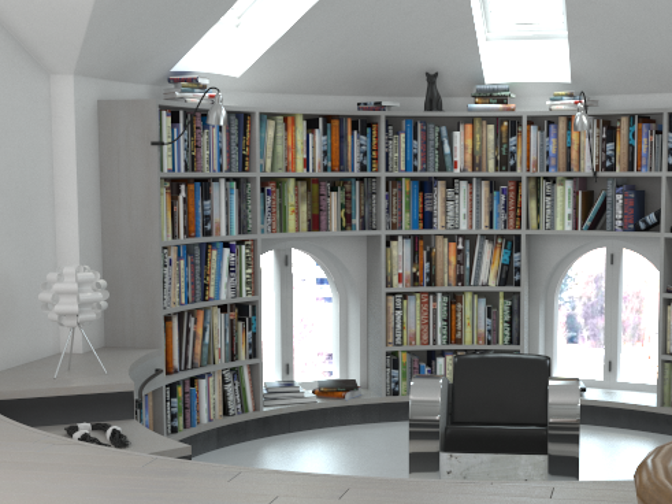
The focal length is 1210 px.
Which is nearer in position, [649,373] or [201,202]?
[201,202]

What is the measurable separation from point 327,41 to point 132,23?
1.65m

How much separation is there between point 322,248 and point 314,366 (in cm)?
1967

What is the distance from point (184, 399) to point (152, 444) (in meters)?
1.96

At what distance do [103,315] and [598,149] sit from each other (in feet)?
10.8

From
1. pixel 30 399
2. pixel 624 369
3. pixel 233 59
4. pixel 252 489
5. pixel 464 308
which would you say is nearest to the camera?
pixel 252 489

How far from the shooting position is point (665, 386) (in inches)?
299

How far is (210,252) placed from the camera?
7239 mm

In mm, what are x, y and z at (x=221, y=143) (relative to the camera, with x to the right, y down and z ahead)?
(-684, -647, 7350)

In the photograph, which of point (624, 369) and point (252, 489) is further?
point (624, 369)

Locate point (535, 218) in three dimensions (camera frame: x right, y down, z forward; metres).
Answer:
(1.33, -0.22, 8.01)

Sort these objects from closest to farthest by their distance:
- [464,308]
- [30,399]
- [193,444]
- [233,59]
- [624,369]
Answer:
[30,399]
[193,444]
[233,59]
[464,308]
[624,369]

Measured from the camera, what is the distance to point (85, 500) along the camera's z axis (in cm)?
360

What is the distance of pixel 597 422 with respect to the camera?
25.8ft

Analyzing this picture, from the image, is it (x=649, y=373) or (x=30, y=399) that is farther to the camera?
(x=649, y=373)

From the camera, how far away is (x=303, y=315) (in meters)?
27.5

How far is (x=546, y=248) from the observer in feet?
27.2

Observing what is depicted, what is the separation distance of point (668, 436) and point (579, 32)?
2.59 meters

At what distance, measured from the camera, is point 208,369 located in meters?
7.23

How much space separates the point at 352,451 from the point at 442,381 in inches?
57.8

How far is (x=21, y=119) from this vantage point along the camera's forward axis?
245 inches

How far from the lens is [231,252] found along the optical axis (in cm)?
740

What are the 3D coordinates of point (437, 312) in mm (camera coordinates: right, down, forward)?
(681, 410, 8117)
